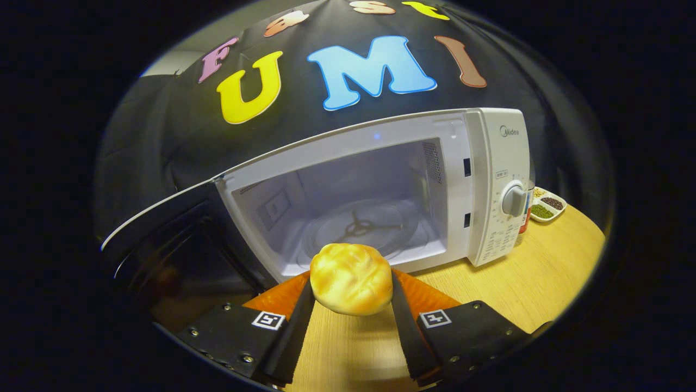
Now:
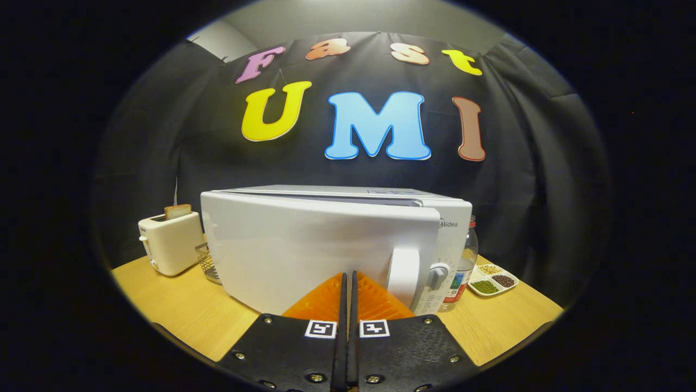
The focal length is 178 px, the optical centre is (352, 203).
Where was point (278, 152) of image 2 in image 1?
[272, 124]
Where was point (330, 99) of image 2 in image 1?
[309, 58]
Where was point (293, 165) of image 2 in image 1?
[294, 131]
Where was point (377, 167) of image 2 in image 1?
[385, 107]
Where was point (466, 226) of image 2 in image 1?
[524, 135]
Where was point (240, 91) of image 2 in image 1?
[207, 86]
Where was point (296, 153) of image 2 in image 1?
[292, 117]
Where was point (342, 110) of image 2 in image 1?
[327, 63]
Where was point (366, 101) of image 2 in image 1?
[348, 50]
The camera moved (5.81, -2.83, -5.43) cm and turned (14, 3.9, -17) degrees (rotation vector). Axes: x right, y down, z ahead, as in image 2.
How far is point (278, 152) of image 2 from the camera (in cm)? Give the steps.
Match in image 1: (272, 124)
Lens distortion: too large to triangulate
Estimated depth ~ 57.9 cm
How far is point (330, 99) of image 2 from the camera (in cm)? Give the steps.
Match in image 1: (309, 58)
Lens distortion: too large to triangulate
Estimated depth ~ 54.3 cm
